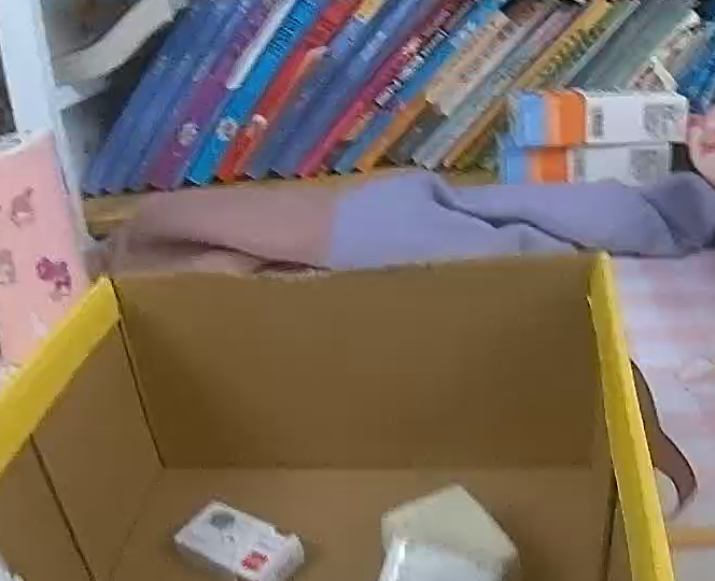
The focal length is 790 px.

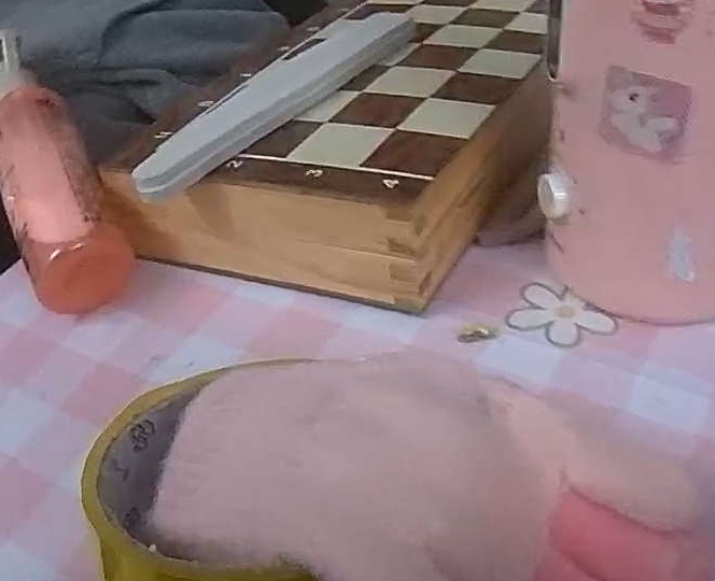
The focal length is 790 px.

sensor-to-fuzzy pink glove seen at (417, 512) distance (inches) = 6
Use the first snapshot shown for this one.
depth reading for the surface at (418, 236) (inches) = 24
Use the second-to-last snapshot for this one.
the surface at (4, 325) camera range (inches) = 22
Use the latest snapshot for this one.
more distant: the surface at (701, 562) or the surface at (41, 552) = surface at (41, 552)
